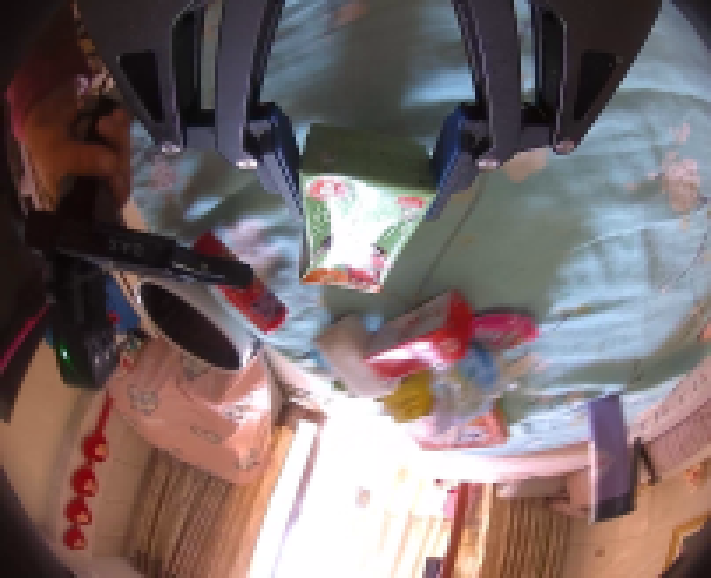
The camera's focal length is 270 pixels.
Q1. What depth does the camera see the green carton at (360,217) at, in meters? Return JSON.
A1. {"estimate_m": 0.102}

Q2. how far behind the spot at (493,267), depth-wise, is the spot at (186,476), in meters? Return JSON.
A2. {"estimate_m": 1.192}

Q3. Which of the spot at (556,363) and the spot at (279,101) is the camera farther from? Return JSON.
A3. {"estimate": "spot at (556,363)"}

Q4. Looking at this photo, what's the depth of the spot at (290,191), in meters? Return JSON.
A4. {"estimate_m": 0.092}

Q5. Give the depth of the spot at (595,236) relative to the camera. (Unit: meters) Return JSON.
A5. {"estimate_m": 0.140}

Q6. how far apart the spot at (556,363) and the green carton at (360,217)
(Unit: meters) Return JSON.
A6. {"estimate_m": 0.275}

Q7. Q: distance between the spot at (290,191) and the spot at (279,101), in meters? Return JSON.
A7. {"estimate_m": 0.085}

